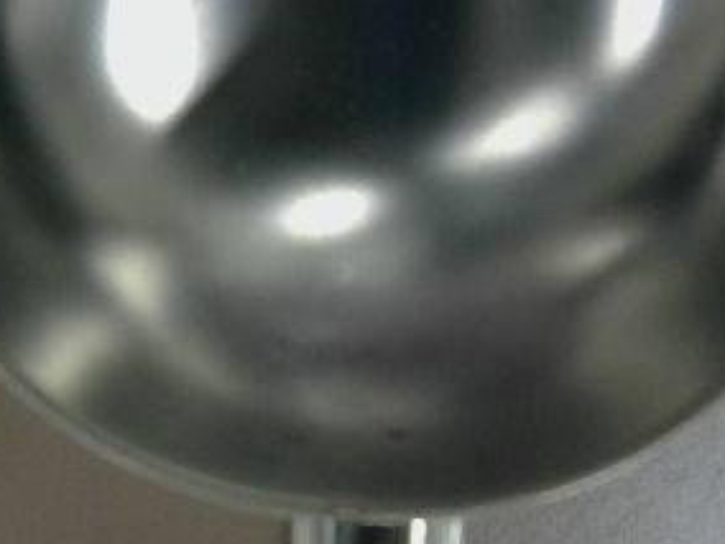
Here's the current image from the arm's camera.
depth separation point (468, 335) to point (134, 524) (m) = 0.179
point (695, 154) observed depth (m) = 0.129
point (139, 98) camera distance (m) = 0.123
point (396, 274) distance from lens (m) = 0.122
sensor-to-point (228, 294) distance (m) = 0.120
